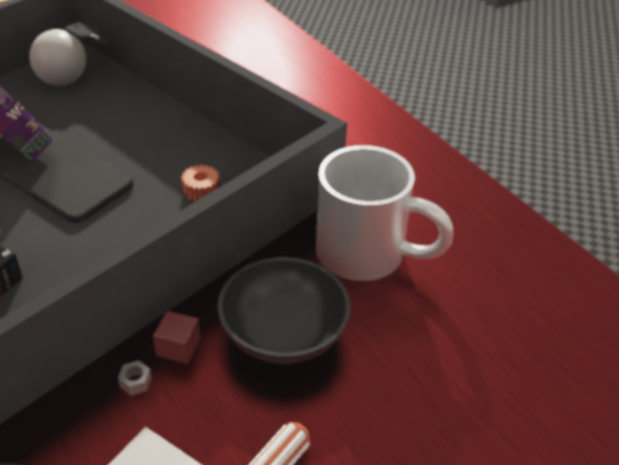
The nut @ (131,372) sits 54.0 cm from the camera.
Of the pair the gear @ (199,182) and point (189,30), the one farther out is point (189,30).
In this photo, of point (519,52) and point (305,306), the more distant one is point (519,52).
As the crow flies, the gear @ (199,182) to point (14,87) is 27.6 cm.
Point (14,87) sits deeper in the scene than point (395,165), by 19.4 cm.
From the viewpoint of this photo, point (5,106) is 64.6 cm away.
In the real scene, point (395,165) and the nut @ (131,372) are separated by 25.2 cm, point to point.
